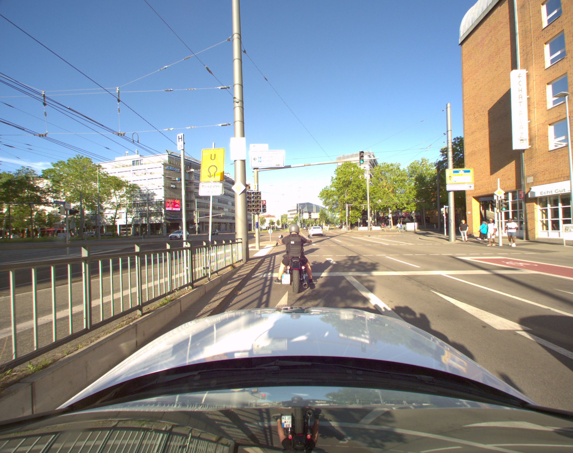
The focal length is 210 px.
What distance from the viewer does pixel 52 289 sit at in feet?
15.2

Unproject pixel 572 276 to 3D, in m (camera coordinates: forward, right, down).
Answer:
(6.09, 8.00, 1.44)

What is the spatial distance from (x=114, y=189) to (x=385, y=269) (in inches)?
2794

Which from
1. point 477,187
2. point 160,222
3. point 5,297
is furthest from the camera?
point 160,222

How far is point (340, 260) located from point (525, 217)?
16.8 metres

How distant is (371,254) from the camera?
1153cm

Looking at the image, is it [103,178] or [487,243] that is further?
[103,178]

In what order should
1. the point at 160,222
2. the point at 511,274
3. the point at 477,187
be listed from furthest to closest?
the point at 160,222 > the point at 477,187 > the point at 511,274

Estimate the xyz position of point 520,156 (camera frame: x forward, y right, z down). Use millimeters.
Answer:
(16441, 17621, -5162)

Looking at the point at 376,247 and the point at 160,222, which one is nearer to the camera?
the point at 376,247

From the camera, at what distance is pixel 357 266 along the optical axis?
799 cm

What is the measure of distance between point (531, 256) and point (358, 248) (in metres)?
7.89

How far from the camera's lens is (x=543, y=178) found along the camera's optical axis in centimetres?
1490

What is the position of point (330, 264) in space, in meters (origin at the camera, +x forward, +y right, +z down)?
(8.54, 1.59, 1.54)

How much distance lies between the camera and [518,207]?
661 inches

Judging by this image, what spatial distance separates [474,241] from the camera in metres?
17.0

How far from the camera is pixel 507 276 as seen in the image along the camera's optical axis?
20.5ft

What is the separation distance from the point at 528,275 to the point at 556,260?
459cm

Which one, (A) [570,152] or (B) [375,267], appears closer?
(B) [375,267]

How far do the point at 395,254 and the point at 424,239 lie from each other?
12976 mm

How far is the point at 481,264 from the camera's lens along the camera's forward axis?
8.09m

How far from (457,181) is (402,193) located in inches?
1770

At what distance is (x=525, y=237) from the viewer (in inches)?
629
